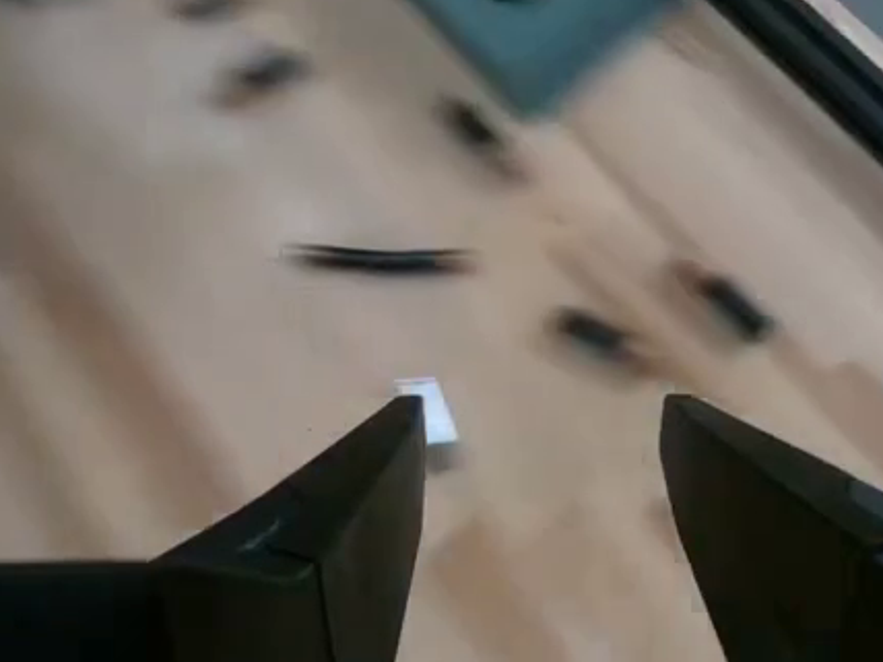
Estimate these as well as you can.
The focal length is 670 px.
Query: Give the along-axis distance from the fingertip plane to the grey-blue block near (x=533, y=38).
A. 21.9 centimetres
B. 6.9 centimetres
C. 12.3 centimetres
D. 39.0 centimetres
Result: A
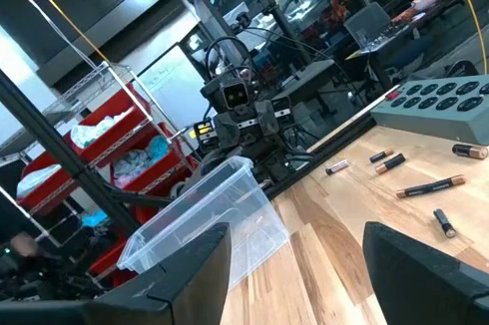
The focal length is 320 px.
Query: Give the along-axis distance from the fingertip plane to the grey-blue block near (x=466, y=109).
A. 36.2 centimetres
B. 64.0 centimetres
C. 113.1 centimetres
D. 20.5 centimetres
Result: A
